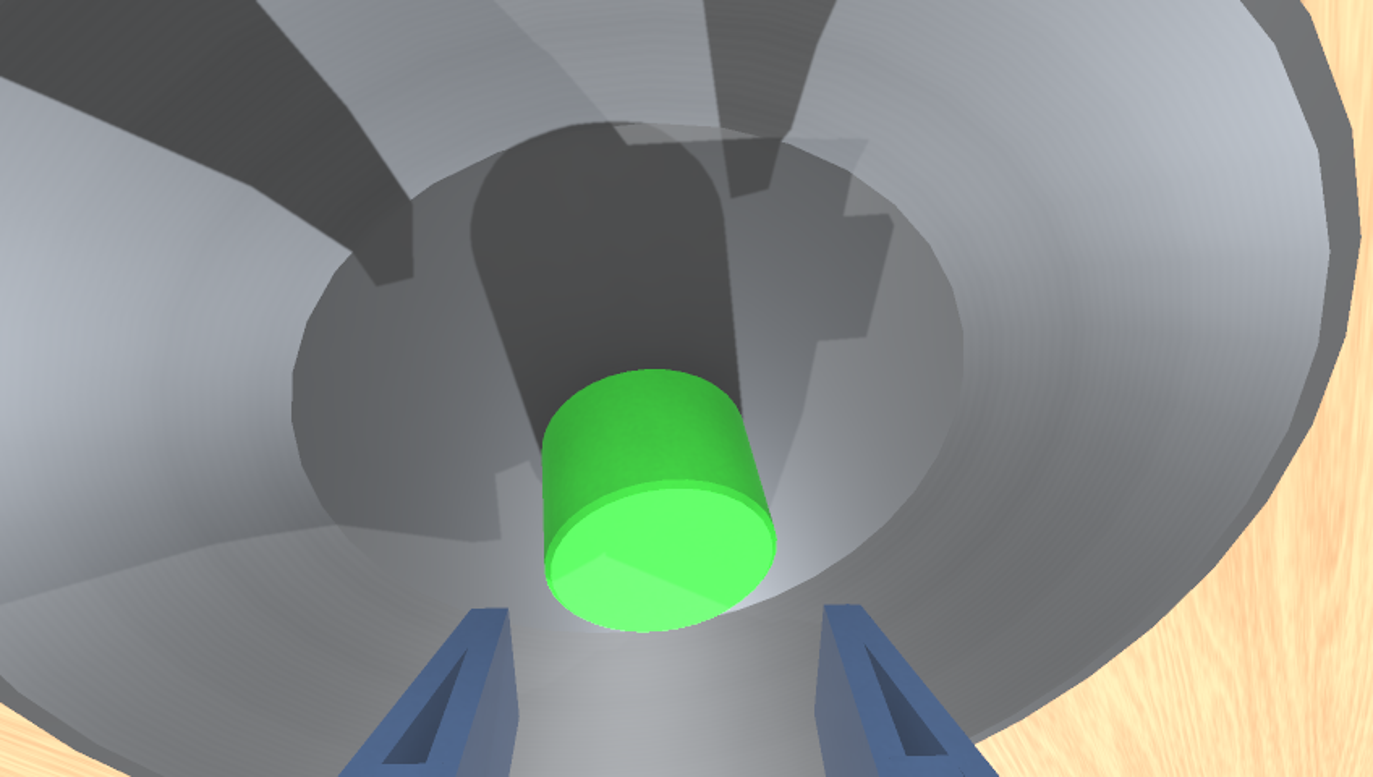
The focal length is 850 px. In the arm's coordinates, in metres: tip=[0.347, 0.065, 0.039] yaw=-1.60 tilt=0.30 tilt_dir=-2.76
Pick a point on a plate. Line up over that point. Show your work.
Plate: at (570, 203)
Where the gripper would land: (659, 608)
Gap right in the image ≈ -0.006 m
Gap up in the image ≈ 0.045 m
Image right, in the arm's axes = (cos(yaw), sin(yaw)) = (cos(-1.60), sin(-1.60)) = (-0.029, -1.000)
Image up, in the arm's axes = (-sin(yaw), cos(yaw)) = (1.000, -0.029)
Move = gap right * image right + gap up * image up = -0.006 * (-0.029, -1.000) + 0.045 * (1.000, -0.029) = (0.045, 0.005) m
Goal = tip + move = (0.347, 0.065) + (0.045, 0.005) = (0.392, 0.070) m
Length of the move = sqrt(0.045^2 + 0.005^2) = 0.045 m
Lined up to begin with (within 0.02 m)? 0.045 >= 0.02, so no
